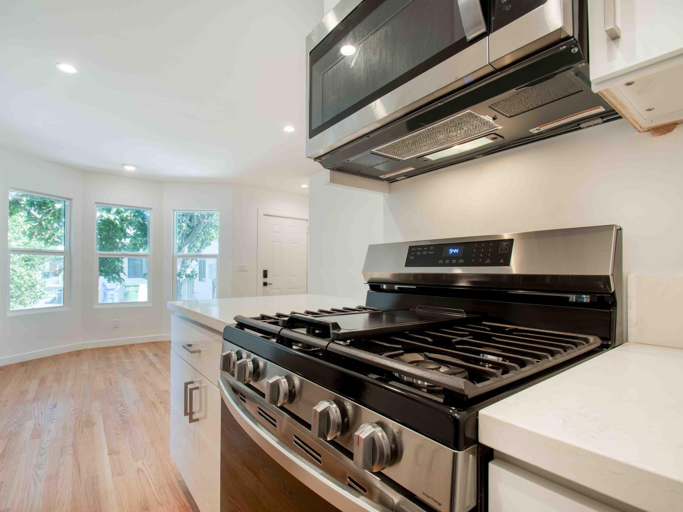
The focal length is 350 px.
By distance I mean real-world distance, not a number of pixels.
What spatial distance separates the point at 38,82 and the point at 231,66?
1.51m

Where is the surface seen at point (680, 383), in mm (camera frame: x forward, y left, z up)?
(545, -508, -192)

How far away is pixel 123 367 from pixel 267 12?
3881 mm

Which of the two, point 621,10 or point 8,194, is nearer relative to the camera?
point 621,10

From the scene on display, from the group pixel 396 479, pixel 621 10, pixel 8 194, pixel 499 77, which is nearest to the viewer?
pixel 396 479

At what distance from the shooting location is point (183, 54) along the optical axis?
89.2 inches

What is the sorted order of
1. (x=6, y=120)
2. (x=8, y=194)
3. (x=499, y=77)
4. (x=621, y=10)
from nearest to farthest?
(x=621, y=10)
(x=499, y=77)
(x=6, y=120)
(x=8, y=194)

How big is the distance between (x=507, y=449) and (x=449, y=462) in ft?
0.22

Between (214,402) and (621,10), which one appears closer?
(621,10)

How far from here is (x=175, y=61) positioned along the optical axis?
2.34 meters

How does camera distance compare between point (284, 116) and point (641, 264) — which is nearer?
point (641, 264)

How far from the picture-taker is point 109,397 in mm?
3019

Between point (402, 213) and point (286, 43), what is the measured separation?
4.92 feet

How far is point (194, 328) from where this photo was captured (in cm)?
140

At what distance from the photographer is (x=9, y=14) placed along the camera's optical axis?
188cm

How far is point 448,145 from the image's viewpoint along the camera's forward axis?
109 cm

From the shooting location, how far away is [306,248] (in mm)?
6418

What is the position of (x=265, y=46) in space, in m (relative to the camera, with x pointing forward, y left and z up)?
(2.22, 0.49, 1.34)

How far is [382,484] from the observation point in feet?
1.64

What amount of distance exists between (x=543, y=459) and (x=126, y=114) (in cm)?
379

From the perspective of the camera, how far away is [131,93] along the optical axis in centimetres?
274

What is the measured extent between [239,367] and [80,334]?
5.19 meters

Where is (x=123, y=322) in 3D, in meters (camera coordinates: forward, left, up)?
(5.05, 3.23, -0.98)
